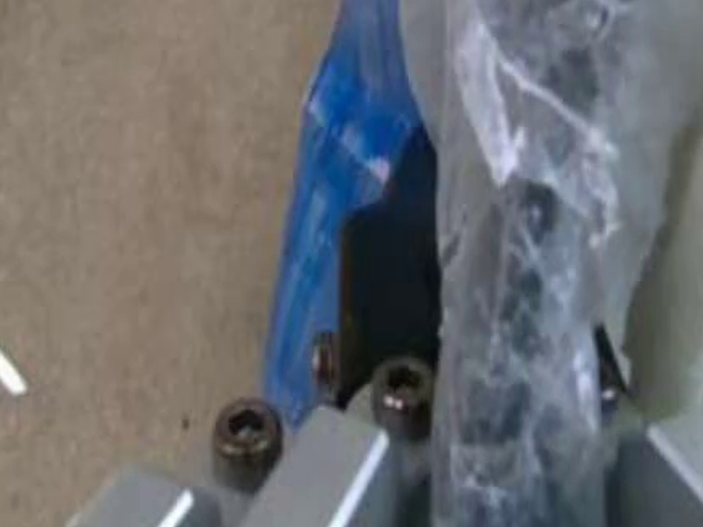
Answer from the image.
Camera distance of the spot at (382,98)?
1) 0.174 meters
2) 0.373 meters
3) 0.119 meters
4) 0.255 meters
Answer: 1
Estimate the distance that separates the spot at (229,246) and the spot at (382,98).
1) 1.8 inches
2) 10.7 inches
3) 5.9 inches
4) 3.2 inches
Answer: 2
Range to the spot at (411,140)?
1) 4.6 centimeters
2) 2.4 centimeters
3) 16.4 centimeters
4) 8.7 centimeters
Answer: 3
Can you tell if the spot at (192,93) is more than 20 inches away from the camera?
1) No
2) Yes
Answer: 1
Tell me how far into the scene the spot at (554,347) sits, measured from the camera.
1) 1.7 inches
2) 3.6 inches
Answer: 2
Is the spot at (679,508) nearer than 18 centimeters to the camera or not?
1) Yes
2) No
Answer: 1
